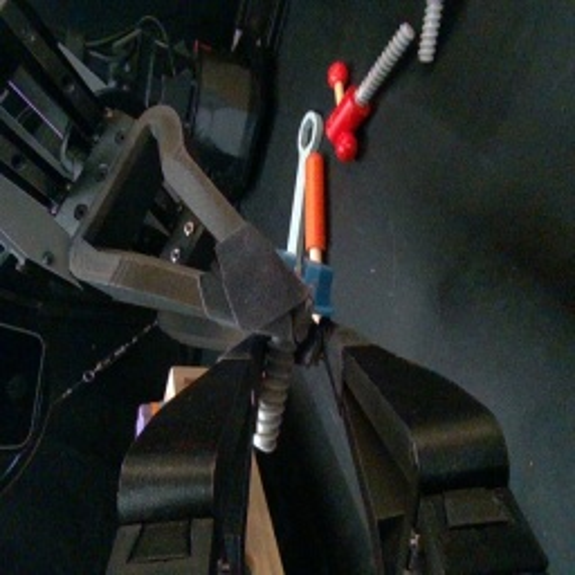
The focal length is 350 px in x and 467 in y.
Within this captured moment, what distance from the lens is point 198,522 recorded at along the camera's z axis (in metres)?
0.069

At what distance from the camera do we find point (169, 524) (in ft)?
0.226

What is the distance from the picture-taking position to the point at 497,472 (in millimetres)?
71

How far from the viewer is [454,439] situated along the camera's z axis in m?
0.072

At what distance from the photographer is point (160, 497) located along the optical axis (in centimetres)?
6.9

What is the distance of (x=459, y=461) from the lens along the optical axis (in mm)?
71

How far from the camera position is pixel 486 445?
72mm
